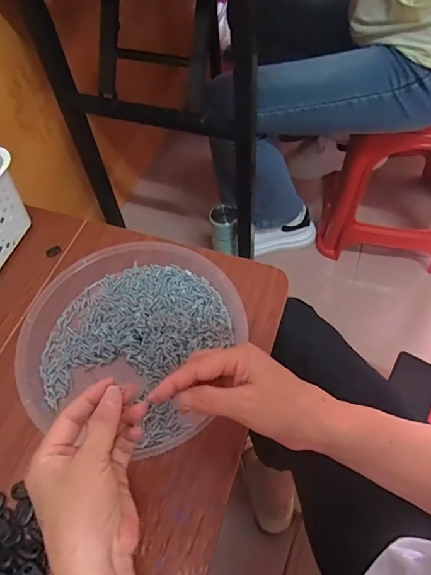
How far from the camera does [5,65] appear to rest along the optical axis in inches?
29.57

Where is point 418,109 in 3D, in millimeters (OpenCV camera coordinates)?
(352, -308, 749)

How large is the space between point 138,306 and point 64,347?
3.60 inches

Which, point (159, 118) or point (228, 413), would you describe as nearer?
point (228, 413)

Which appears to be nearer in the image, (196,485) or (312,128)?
(196,485)

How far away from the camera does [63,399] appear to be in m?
0.470

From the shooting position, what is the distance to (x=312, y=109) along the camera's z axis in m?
0.763

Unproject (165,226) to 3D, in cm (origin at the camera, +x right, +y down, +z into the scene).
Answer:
(-13.9, -17.1, 121.9)

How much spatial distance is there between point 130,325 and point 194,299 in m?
0.077

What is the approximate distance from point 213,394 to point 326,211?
2.965 ft

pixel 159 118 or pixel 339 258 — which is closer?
pixel 159 118

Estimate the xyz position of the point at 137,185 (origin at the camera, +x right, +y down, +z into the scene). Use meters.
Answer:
(-0.241, -0.313, 1.339)

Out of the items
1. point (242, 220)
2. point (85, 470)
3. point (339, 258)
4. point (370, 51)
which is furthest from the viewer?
point (339, 258)

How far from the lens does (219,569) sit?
2.787ft

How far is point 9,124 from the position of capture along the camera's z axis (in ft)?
2.633

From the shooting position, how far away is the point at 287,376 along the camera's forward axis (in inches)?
13.94

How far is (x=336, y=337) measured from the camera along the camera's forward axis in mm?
574

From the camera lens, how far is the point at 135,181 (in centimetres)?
133.8

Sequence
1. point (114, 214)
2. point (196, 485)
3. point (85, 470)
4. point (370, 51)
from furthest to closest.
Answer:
1. point (114, 214)
2. point (370, 51)
3. point (196, 485)
4. point (85, 470)

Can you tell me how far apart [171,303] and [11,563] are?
26.9 centimetres

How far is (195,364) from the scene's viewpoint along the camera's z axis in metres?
0.360

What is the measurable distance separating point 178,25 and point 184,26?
1.8 cm

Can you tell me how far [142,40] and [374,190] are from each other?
0.773m
